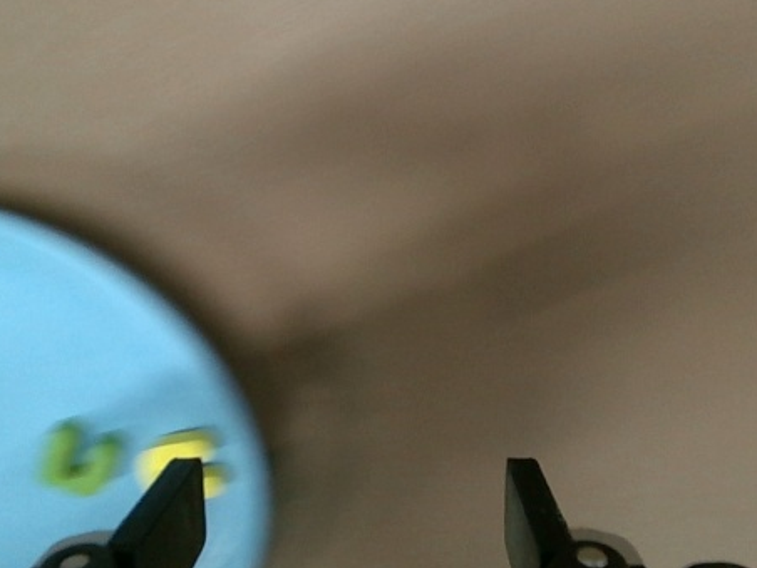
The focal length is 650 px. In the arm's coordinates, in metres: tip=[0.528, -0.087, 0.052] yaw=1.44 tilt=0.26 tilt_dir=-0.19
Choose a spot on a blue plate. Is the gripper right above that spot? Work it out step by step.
Blue plate: pixel (30, 384)
Where the gripper would land: (366, 364)
Offset right in the picture ≈ -0.112 m
Offset up in the picture ≈ -0.004 m
Picture right, in the arm's axes = (cos(yaw), sin(yaw)) = (cos(1.44), sin(1.44)) = (0.130, 0.991)
Picture up, in the arm's axes = (-sin(yaw), cos(yaw)) = (-0.991, 0.130)
Move = offset right · picture right + offset up · picture up = -0.112 · (0.130, 0.991) + (-0.004) · (-0.991, 0.130) = (-0.011, -0.112) m
New position = tip + move = (0.528, -0.087) + (-0.011, -0.112) = (0.517, -0.199) m
Distance to move = √((-0.011)² + (-0.112)²) = 0.113 m
Lined up (within 0.02 m)? 0.113 ≥ 0.02, so no
